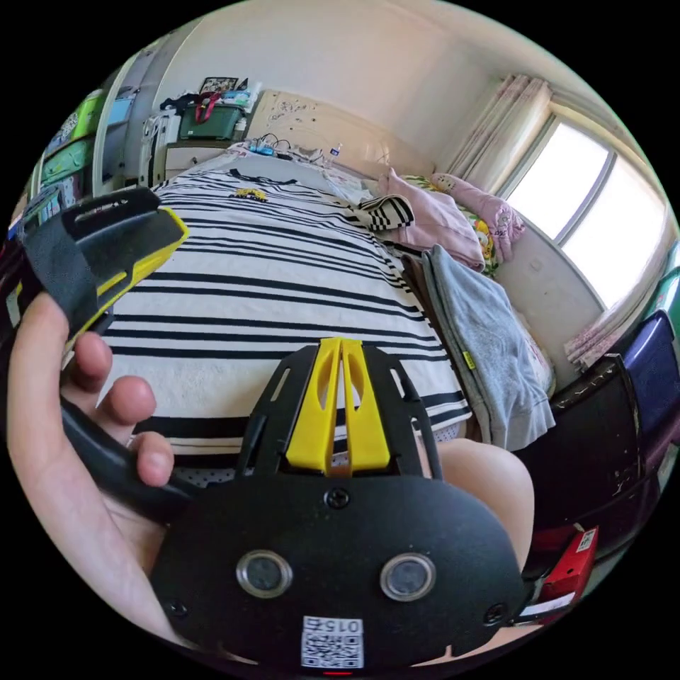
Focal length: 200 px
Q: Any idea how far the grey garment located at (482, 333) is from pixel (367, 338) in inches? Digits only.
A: 10.9
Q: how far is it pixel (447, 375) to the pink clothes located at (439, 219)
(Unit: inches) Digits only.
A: 21.1
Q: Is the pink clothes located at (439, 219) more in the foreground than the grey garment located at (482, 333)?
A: no
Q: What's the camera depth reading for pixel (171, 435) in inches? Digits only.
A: 4.0
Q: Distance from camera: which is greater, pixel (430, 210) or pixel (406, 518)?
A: pixel (430, 210)
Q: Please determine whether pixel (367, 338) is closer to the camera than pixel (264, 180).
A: yes
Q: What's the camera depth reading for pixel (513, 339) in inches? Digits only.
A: 14.7
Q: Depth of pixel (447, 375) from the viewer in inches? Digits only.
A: 11.4
